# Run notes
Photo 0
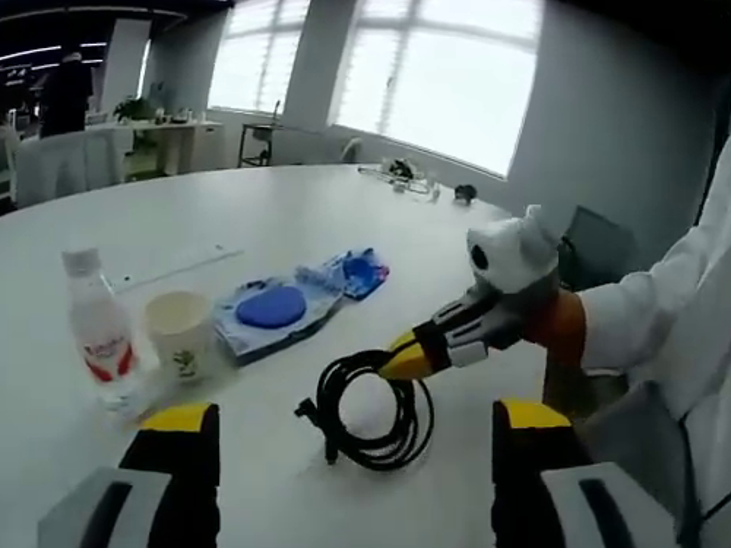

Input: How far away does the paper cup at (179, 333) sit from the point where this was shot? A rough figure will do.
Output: ~0.24 m
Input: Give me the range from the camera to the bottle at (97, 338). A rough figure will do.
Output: ~0.16 m
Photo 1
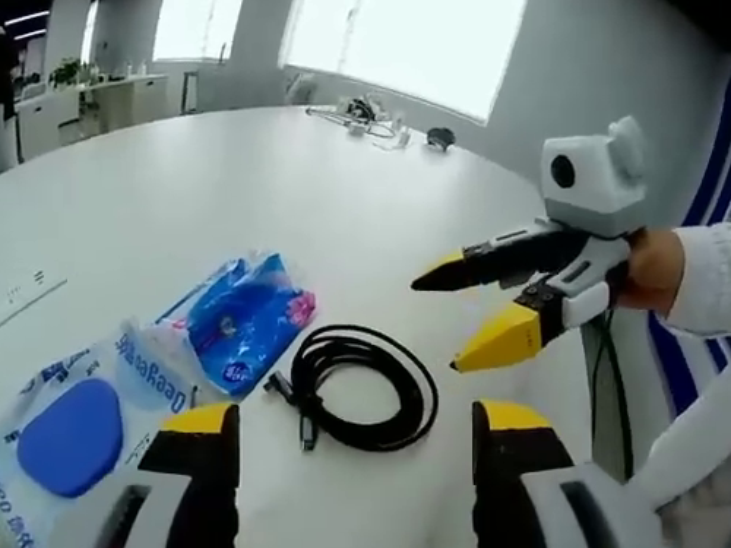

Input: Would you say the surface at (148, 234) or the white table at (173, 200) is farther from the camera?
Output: the white table at (173, 200)
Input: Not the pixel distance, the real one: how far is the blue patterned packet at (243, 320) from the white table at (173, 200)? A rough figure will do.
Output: ~0.27 m
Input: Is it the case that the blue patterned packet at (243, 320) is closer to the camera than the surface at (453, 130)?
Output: yes
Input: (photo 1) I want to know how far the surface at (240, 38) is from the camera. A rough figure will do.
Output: ~2.05 m
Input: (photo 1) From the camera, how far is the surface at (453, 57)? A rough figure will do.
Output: ~1.62 m
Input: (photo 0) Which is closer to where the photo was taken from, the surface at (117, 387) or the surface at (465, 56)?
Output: the surface at (117, 387)
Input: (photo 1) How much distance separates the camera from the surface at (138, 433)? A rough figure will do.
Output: ~0.14 m
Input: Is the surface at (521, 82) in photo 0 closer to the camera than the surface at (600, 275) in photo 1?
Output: no
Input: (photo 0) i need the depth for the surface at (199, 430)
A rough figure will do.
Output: ~0.08 m
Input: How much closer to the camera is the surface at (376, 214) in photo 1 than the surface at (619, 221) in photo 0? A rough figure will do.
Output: 1.15 m
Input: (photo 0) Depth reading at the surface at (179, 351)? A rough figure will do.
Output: ~0.25 m
